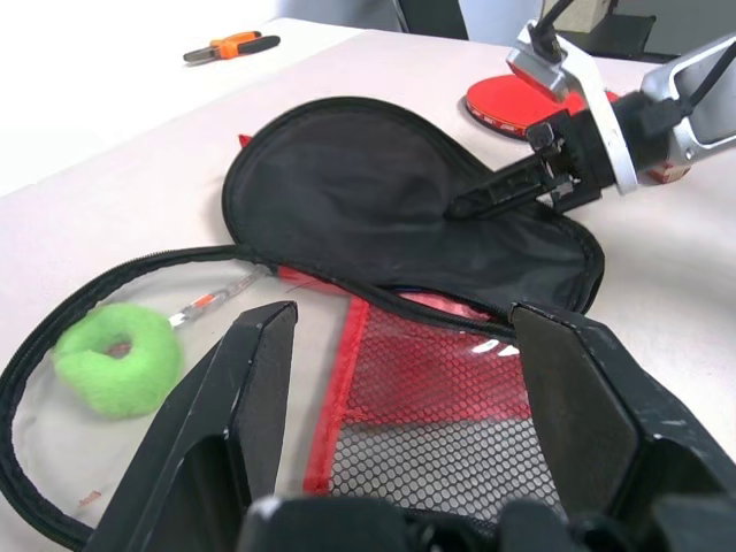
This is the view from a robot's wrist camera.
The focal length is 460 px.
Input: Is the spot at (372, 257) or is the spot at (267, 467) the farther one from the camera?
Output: the spot at (372, 257)
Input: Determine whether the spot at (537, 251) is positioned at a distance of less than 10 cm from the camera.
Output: no
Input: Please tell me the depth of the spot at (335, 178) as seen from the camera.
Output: 34.2 cm
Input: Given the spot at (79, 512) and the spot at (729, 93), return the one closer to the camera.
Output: the spot at (79, 512)
